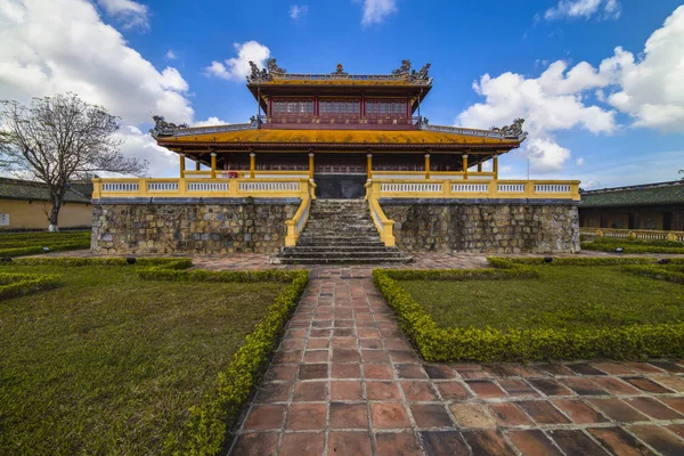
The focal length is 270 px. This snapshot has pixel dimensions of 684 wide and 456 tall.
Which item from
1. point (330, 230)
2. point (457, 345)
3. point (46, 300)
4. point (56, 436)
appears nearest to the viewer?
point (56, 436)

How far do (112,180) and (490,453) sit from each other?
16.3 m

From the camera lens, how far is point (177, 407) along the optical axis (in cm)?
237

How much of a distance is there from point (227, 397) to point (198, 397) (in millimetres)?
358

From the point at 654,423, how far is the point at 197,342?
4.86 m

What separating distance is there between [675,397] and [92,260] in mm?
13010

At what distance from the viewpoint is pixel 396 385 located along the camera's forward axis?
9.48 ft

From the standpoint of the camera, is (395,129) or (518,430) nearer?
(518,430)

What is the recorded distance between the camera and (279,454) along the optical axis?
2.05 metres

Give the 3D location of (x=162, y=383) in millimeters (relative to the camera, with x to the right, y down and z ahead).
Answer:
(-1798, 1559, 2707)

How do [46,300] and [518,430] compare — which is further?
[46,300]

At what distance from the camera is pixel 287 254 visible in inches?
379

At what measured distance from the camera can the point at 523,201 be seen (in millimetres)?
12625

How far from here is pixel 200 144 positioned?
55.7 ft

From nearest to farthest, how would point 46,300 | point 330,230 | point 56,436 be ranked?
point 56,436 → point 46,300 → point 330,230

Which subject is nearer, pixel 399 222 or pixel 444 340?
pixel 444 340

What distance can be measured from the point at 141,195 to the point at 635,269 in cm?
1856

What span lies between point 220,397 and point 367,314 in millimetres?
2960

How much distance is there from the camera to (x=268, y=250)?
12188mm

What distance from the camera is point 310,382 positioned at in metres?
2.94

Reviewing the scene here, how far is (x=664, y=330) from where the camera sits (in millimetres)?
3619

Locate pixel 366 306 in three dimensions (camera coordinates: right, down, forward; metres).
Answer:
(0.48, 1.53, 5.31)

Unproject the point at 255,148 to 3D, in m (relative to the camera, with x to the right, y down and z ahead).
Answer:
(-5.59, -5.14, 17.55)
